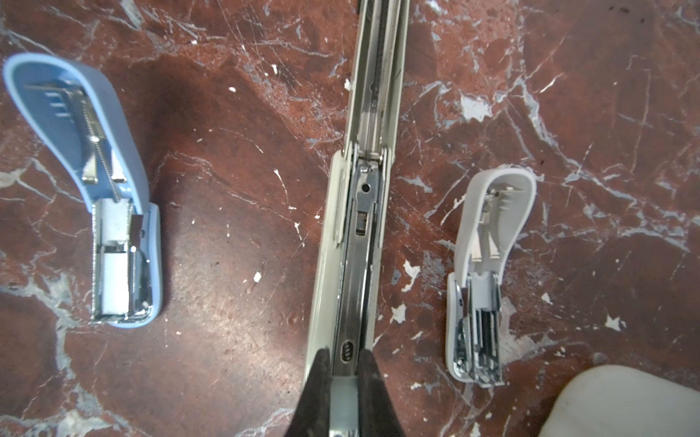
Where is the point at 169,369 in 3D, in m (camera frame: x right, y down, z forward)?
(-0.091, 0.074, 0.131)

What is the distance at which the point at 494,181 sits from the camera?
0.366ft

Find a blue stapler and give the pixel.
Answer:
[94, 189]

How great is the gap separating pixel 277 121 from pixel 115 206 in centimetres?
8.6

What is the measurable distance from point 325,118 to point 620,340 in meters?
0.228

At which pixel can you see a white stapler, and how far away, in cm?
[485,272], 13.2 cm

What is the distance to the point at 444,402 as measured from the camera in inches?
5.74

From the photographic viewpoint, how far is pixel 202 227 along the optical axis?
134 millimetres

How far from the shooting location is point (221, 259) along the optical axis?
0.134 metres

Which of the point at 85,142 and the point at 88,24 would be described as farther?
the point at 88,24

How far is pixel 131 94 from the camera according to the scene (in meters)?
0.131

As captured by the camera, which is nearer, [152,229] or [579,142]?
[152,229]

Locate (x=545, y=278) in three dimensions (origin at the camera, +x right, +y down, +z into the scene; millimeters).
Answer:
(128, 34, 154)

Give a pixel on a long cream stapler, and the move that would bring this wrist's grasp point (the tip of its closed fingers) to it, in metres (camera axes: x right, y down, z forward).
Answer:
[356, 212], offset (0.008, -0.054, 0.021)

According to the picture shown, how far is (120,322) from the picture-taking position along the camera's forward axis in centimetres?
12.3

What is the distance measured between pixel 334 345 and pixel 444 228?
0.290ft

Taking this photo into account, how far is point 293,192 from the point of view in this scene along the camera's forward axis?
0.139m

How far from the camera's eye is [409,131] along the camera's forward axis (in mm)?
146

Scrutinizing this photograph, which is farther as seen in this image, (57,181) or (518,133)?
(518,133)

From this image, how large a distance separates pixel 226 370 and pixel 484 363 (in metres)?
0.139
